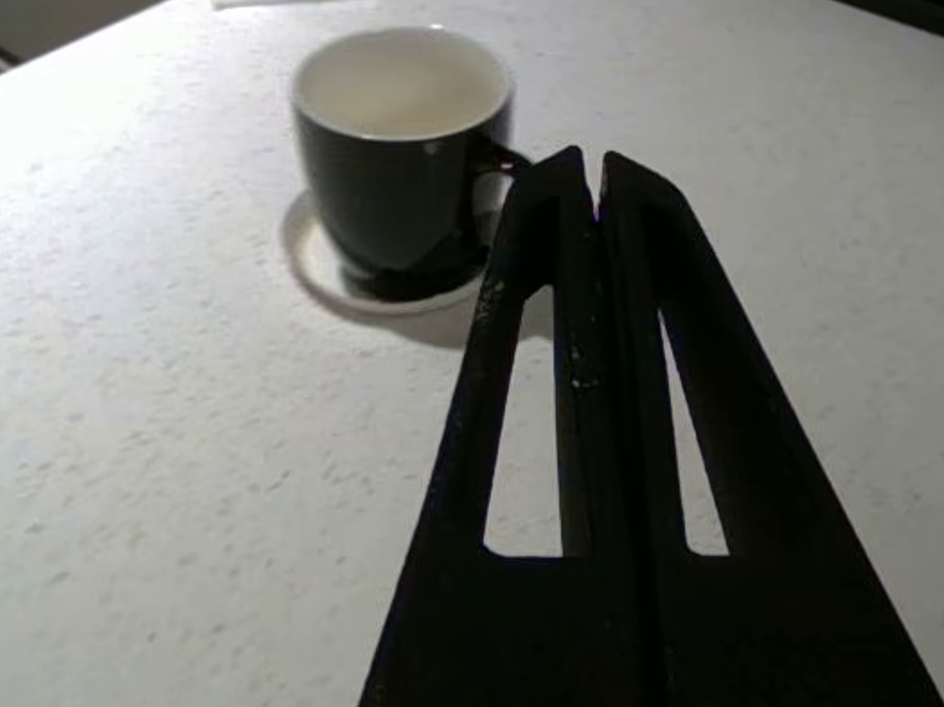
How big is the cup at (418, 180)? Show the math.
Actual size ~ 11.7 cm
Edge pixels: (390, 29), (439, 293)
Apparent size = sqrt((439 - 390)**2 + (293 - 29)**2) = 269 px
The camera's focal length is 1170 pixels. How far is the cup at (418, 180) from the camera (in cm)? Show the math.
Depth = focal length * actual size / apparent size = 1170 * 11.7 / 269 = 50.9 cm
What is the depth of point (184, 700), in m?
0.38
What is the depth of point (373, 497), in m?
0.44
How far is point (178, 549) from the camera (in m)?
0.42
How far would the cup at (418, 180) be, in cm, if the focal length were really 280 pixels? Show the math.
Depth = focal length * actual size / apparent size = 280 * 11.7 / 269 = 12.2 cm
